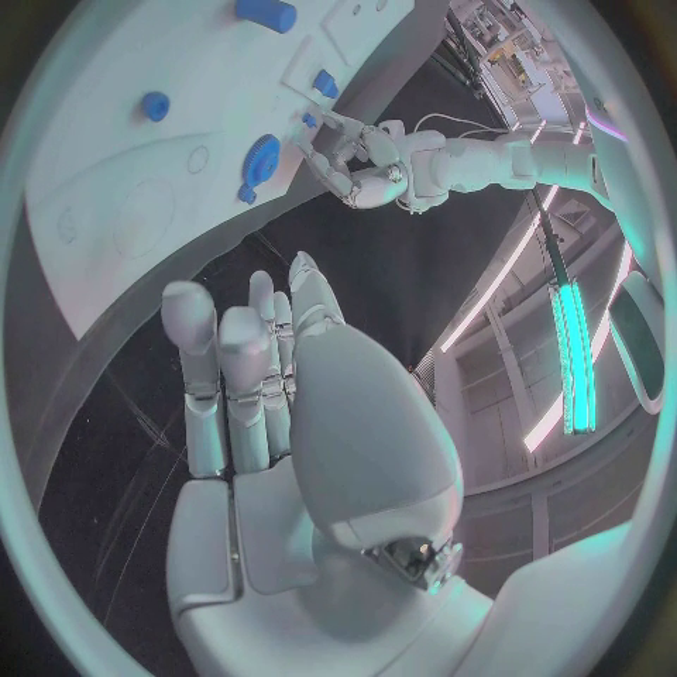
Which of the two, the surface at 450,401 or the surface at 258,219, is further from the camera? the surface at 450,401
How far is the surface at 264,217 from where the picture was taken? about 0.354 m
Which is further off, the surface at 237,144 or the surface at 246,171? the surface at 246,171
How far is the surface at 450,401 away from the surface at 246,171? about 2.420 m
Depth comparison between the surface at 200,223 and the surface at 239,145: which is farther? the surface at 200,223
